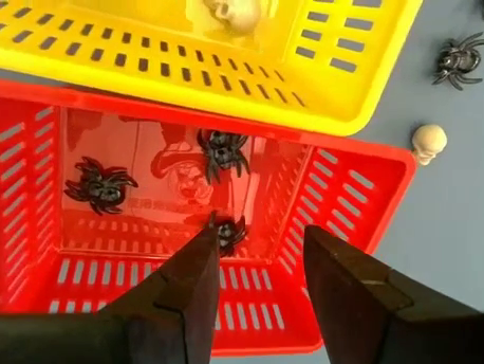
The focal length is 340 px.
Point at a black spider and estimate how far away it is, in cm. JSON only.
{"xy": [97, 189], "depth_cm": 16.7}
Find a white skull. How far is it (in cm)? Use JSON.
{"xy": [429, 141], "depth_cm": 18.7}
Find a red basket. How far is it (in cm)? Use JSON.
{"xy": [62, 257], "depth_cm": 17.9}
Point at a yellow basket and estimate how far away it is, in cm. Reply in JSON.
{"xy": [295, 75], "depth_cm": 14.7}
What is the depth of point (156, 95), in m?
0.100
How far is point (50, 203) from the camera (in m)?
0.161
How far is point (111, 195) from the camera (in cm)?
17.0
